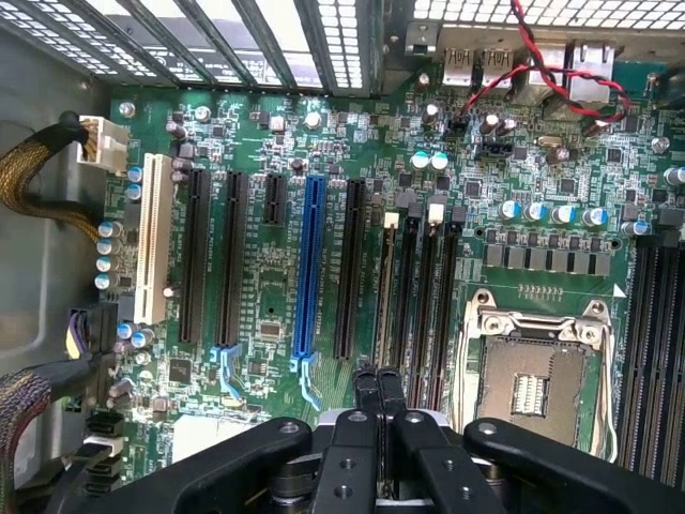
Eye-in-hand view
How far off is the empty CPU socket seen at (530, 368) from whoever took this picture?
around 0.208 m
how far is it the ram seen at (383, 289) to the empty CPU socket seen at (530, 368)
around 0.083 m
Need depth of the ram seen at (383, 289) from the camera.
around 0.211 m
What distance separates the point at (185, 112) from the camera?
around 0.219 m
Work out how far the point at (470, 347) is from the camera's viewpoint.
around 0.211 m
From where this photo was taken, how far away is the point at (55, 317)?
around 0.206 m
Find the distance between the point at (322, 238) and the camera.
around 0.214 m
